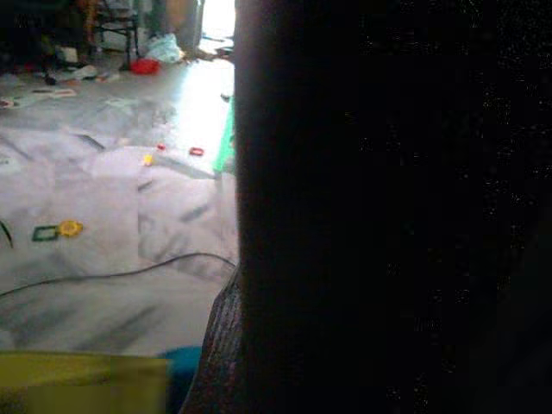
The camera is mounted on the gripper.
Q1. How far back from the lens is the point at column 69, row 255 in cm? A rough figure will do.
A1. Around 104cm.

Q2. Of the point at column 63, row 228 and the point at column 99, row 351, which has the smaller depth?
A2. The point at column 99, row 351.

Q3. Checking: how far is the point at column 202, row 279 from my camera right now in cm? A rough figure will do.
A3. Around 106cm.

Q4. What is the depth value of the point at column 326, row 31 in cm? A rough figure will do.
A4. Around 4cm.

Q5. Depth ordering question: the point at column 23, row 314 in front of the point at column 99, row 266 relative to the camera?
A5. Yep.

